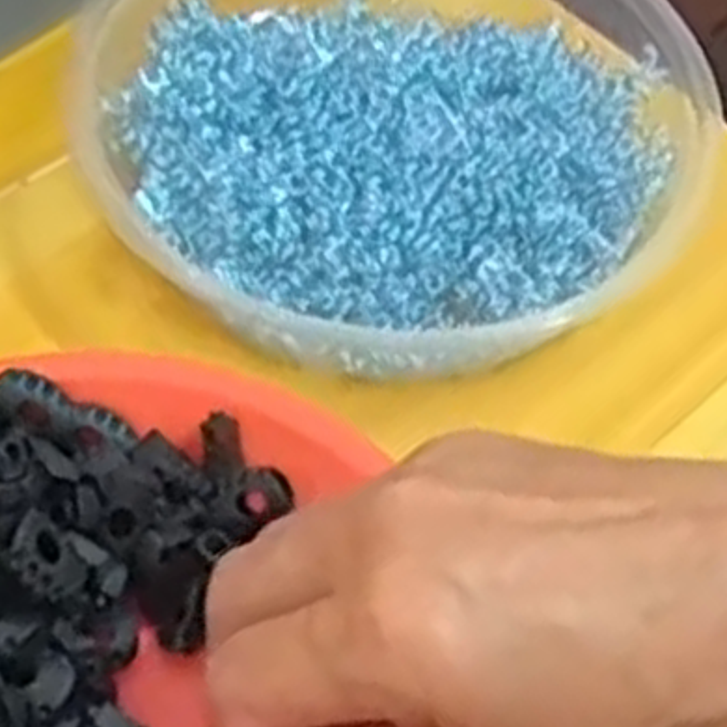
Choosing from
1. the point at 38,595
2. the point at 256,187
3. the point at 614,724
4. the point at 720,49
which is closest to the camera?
the point at 614,724

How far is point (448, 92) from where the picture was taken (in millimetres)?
423

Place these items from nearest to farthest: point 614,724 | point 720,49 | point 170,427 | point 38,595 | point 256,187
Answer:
point 614,724, point 38,595, point 170,427, point 256,187, point 720,49

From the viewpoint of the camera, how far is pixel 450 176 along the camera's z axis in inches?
16.02

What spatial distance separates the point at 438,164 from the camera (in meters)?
0.409

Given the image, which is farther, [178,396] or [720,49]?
[720,49]

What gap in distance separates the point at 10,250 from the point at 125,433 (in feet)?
0.296

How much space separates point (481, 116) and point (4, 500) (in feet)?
0.625

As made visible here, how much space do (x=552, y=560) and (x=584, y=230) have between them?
169 millimetres

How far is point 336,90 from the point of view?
0.418 meters

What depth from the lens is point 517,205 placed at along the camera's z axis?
1.324 ft

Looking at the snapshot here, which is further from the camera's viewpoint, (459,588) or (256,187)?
(256,187)

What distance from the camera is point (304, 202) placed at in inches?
15.70

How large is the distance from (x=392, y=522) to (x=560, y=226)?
0.554ft

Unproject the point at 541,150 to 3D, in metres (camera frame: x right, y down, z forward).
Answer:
(0.053, -0.064, 0.411)

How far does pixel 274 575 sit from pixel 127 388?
9.2 cm

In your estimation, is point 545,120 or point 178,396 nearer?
point 178,396

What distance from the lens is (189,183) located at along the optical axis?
395 millimetres

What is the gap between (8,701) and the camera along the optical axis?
1.002 ft

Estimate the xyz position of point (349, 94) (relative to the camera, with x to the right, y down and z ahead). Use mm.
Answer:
(-4, -82, 418)

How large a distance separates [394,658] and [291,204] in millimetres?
183

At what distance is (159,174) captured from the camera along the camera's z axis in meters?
0.397

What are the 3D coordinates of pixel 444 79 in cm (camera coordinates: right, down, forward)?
(2.5, -8.8, 42.6)
